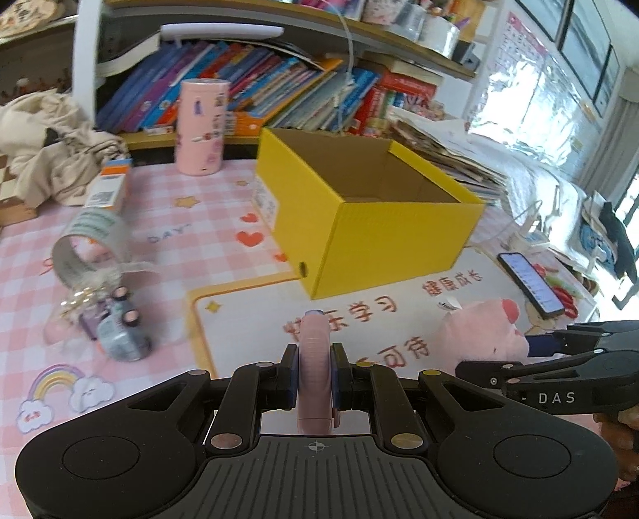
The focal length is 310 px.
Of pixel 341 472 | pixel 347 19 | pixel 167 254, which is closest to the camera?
pixel 341 472

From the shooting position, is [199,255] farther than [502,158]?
No

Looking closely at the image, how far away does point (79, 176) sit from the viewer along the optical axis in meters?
0.359

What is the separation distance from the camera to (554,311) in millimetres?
413

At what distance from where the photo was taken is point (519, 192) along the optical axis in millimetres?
1276

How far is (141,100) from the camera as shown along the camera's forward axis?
48.2 cm

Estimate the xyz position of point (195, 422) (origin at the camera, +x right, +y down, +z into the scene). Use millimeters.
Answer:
(-34, 44, 70)

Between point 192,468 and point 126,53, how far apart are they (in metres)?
0.617

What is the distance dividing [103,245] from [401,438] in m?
0.267

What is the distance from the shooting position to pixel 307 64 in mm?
607

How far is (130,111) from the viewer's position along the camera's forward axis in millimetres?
484

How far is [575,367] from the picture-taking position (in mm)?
114

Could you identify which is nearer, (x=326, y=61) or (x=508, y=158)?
(x=326, y=61)

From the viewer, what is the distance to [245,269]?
34.3 centimetres

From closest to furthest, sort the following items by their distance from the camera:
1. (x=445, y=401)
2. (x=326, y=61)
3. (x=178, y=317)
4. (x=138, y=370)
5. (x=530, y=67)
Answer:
1. (x=445, y=401)
2. (x=138, y=370)
3. (x=178, y=317)
4. (x=326, y=61)
5. (x=530, y=67)

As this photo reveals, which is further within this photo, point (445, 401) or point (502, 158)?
point (502, 158)

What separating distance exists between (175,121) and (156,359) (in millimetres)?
513

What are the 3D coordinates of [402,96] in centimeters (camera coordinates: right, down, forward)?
(23.9, -47.4, 77.9)

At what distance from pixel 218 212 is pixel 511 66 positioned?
1.574 m

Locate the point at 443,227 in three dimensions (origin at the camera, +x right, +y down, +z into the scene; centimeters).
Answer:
(15.1, -4.0, 35.4)

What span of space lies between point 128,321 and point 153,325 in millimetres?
53

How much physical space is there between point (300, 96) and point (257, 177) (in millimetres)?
336

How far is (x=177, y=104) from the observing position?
0.528 meters
